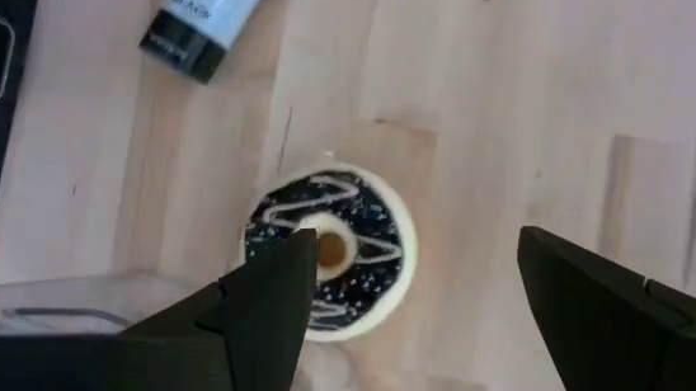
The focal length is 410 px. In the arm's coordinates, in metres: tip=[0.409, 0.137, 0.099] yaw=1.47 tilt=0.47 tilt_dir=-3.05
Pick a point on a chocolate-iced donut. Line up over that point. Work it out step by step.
Chocolate-iced donut: pixel (328, 255)
Spot straight below the gripper: (430, 236)
Gap right in the picture ~ -0.046 m
Gap up in the picture ~ -0.008 m
Picture right, in the arm's axes = (cos(yaw), sin(yaw)) = (cos(1.47), sin(1.47)) = (0.101, 0.995)
Picture up, in the arm's axes = (-sin(yaw), cos(yaw)) = (-0.995, 0.101)
Move = gap right * picture right + gap up * picture up = -0.046 * (0.101, 0.995) + (-0.008) * (-0.995, 0.101) = (0.003, -0.047) m
New position = tip + move = (0.409, 0.137) + (0.003, -0.047) = (0.412, 0.090) m
Distance to move = sqrt(0.003**2 + (-0.047)**2) = 0.047 m
Already lined up (within 0.02 m)? 0.047 >= 0.02, so no
